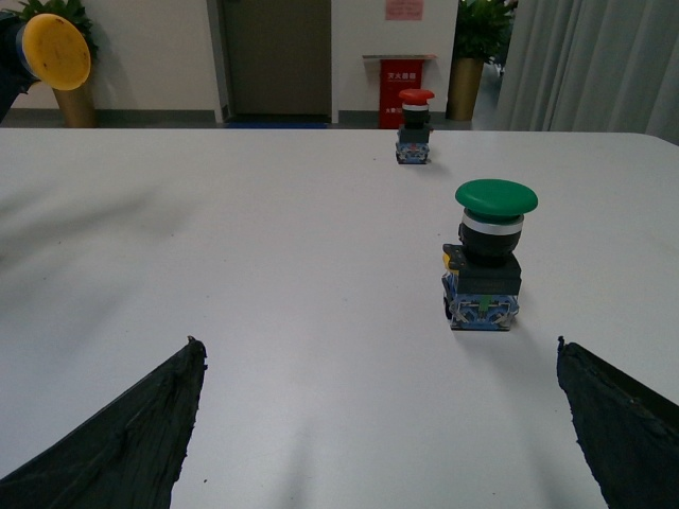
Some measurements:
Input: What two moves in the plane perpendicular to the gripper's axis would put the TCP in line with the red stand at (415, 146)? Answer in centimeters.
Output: To center the red stand at (415, 146) on the tool axis, the gripper moves 7.4 cm right and 5.7 cm down.
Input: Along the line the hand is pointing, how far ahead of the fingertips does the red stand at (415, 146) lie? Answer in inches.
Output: Approximately 15.5 in.
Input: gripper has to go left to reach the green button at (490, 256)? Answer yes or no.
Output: no
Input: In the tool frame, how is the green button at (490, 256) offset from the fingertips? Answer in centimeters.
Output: Move 6.7 cm right, 3.5 cm down and 10.9 cm forward.
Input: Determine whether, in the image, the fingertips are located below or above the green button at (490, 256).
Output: In the image, the fingertips are below the green button at (490, 256).
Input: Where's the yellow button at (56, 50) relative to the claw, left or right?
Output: I'm going with left.
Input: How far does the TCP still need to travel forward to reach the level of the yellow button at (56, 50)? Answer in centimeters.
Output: About 19.6 cm, forward only.
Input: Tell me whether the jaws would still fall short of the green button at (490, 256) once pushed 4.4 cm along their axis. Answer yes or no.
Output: yes
